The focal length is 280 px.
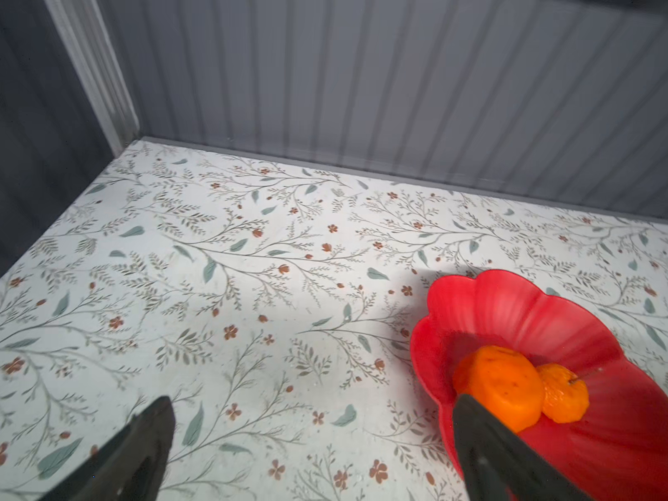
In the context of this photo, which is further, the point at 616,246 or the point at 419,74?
the point at 616,246

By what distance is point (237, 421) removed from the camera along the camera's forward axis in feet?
0.866

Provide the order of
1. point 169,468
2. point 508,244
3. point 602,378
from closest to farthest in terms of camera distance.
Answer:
point 169,468, point 602,378, point 508,244

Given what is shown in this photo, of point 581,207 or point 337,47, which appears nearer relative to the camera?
point 337,47

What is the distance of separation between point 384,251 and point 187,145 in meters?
0.426

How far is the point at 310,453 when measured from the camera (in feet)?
0.854

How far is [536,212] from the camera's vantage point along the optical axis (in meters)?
0.558

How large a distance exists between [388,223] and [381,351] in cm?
21.0

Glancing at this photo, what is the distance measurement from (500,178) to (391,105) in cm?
27.1

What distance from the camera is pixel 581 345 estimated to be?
1.140 ft

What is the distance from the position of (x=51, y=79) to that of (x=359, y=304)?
0.552 metres

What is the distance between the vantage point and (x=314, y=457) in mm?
259

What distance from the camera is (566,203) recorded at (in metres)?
0.630

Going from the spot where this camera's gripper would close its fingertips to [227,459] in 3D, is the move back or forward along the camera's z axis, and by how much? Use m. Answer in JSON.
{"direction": "forward", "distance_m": 0.152}

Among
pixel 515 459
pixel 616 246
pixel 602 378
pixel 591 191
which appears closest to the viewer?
pixel 515 459

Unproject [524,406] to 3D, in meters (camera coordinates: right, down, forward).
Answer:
(0.167, 0.129, 0.262)

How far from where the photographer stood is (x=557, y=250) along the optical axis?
0.498m

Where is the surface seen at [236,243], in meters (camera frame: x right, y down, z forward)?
(-0.142, -0.009, 0.397)

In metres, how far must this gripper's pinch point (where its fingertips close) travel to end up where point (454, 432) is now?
0.049

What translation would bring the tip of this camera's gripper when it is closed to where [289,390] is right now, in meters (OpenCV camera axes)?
(-0.040, 0.086, 0.196)

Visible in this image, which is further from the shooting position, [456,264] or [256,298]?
[456,264]

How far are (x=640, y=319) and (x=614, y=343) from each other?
160mm

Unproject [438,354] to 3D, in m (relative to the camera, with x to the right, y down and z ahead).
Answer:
(0.115, 0.109, 0.326)

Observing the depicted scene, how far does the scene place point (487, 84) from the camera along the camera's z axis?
18.68 inches

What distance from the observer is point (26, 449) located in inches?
8.74

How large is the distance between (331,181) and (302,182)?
0.177 ft

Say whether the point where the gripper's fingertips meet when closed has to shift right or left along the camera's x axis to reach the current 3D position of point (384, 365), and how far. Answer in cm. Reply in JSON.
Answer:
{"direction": "right", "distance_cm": 6.4}
